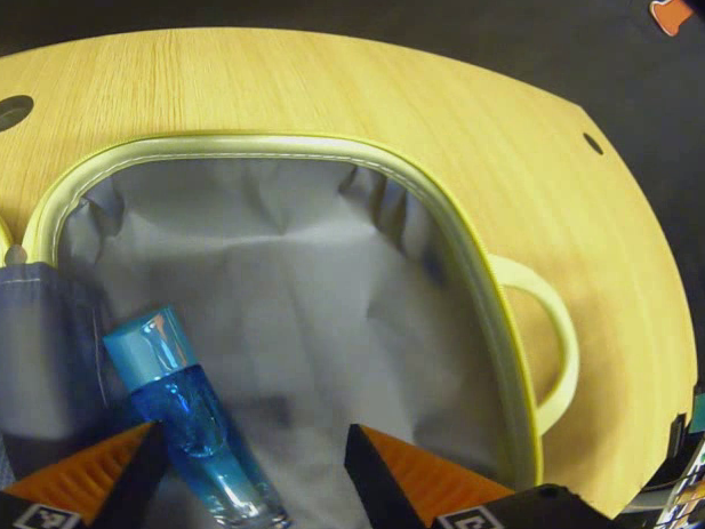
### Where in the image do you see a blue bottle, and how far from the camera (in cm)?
(x=191, y=423), 13 cm

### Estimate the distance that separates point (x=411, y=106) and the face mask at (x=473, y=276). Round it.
There isn't a face mask in this view.

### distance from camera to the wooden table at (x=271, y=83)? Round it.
approx. 31 cm

